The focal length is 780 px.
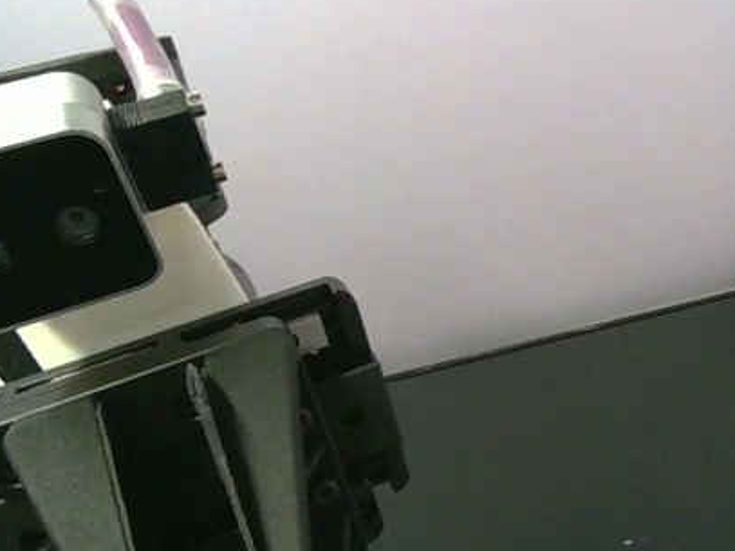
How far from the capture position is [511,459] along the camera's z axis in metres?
0.67

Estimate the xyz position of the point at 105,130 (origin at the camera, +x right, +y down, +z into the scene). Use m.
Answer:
(-0.048, -0.026, 0.154)

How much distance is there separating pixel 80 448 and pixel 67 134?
0.06m

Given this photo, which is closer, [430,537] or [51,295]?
[51,295]

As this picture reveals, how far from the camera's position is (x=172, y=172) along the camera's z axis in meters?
0.17

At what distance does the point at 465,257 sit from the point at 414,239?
0.06m

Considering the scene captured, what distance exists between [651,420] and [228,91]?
1.569ft

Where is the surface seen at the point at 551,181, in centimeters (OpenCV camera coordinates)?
(19.5, -9.9, 81.3)

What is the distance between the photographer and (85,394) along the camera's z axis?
6.86 inches

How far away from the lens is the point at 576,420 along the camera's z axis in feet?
2.32

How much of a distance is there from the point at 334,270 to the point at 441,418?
0.605 feet

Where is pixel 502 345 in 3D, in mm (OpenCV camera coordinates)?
(157, 81, 884)

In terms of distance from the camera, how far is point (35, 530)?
7.57 inches

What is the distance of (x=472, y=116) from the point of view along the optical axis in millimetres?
762

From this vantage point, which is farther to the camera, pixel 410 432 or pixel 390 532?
pixel 410 432

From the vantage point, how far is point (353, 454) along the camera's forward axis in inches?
8.04

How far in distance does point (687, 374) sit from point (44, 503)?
70.4cm

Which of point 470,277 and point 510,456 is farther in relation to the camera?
point 470,277

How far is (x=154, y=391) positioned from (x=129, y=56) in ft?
0.25

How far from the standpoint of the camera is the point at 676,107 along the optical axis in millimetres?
811

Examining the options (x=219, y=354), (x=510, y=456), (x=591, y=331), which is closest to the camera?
(x=219, y=354)

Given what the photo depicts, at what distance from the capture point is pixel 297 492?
0.16 metres

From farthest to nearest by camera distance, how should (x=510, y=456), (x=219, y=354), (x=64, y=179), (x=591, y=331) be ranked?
(x=591, y=331) → (x=510, y=456) → (x=219, y=354) → (x=64, y=179)
